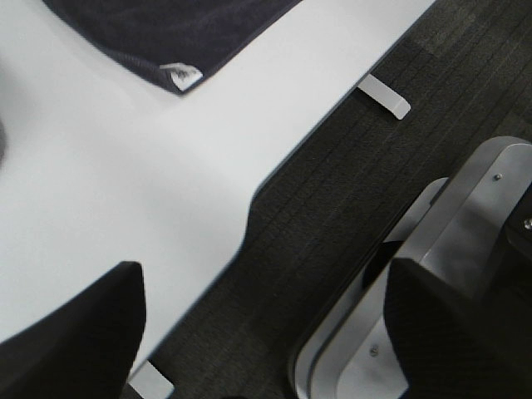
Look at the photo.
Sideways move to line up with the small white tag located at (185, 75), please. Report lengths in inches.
Roughly 2.7 in left.

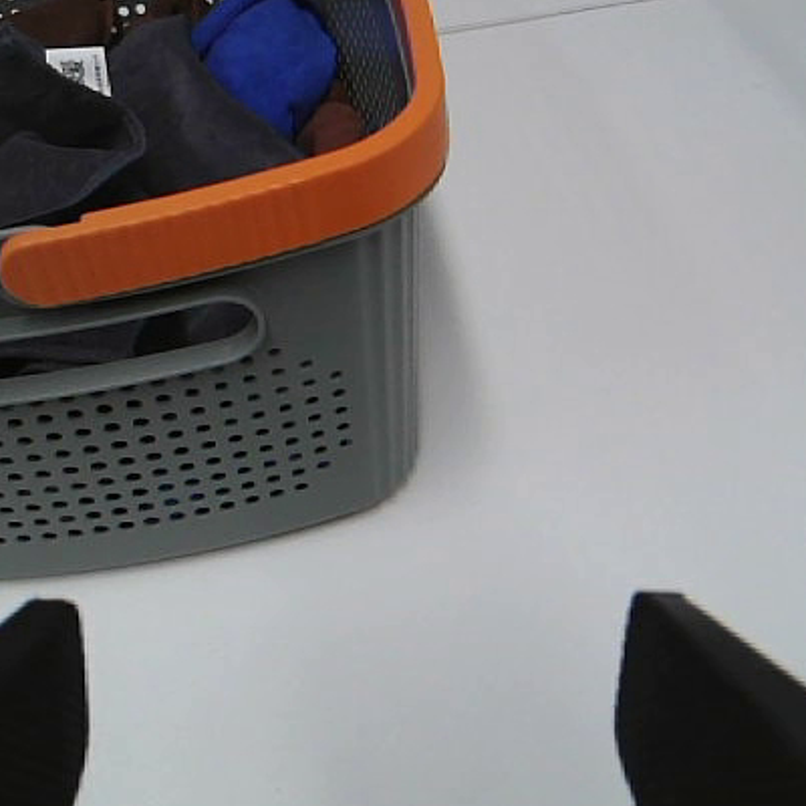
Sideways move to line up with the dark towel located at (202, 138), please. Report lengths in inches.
Roughly 2.6 in left.

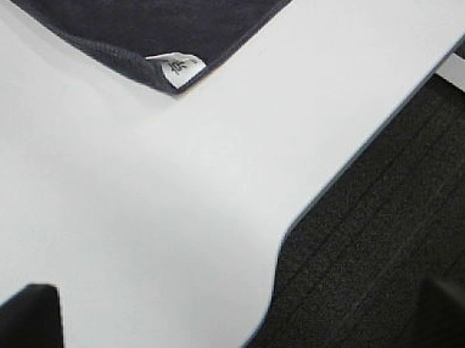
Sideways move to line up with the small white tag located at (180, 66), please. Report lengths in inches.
Roughly 1.2 in left.

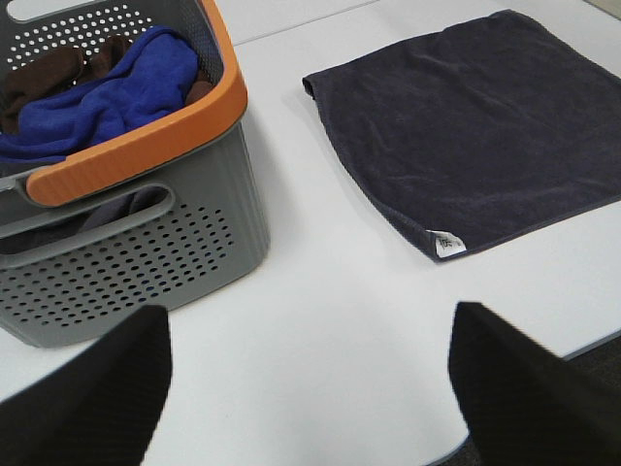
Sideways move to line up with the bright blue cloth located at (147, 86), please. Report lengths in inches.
Roughly 6.4 in left.

